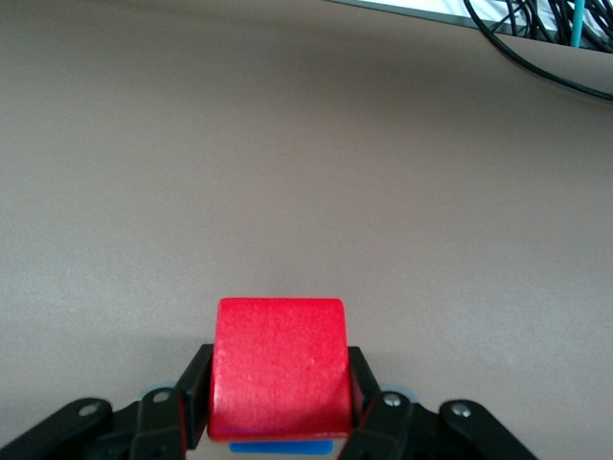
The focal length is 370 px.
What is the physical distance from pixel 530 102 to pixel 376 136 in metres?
0.15

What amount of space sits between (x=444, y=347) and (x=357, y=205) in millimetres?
113

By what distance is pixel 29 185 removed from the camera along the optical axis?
252mm

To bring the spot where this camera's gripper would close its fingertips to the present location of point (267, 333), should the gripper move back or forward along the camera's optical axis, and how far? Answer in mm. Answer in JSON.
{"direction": "back", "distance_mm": 22}

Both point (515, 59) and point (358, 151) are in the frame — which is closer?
point (358, 151)

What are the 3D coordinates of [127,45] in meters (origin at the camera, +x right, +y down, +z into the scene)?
(-0.147, -0.151, 0.299)

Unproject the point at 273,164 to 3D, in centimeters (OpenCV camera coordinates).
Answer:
(-2.6, -5.0, 27.6)

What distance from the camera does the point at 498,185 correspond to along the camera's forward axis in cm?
29.0

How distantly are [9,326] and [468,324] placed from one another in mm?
291

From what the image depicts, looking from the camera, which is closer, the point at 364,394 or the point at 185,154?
the point at 364,394

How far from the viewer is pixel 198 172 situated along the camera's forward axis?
0.27 metres

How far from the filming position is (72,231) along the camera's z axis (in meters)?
0.24

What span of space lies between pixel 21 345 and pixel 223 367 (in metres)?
0.16

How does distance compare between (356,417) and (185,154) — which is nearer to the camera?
(356,417)

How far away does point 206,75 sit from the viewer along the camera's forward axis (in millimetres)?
297

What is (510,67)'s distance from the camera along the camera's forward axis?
333mm

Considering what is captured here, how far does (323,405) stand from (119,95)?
0.27 metres

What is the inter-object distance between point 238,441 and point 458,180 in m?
0.24

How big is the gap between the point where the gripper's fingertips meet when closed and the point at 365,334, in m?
0.09

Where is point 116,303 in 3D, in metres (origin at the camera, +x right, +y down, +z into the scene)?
(-0.121, 0.045, 0.232)

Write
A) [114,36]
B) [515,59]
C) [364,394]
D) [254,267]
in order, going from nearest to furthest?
[364,394] → [254,267] → [114,36] → [515,59]

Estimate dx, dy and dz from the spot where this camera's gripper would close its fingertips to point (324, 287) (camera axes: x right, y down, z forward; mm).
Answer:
(21, -22, 85)

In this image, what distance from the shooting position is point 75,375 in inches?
8.52

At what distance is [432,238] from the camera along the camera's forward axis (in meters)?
0.27

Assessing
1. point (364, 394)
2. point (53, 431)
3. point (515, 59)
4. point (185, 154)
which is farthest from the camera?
point (515, 59)

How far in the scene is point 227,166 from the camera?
0.892 feet

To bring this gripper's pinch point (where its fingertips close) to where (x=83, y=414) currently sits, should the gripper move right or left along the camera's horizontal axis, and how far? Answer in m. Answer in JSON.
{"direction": "left", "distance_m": 0.052}
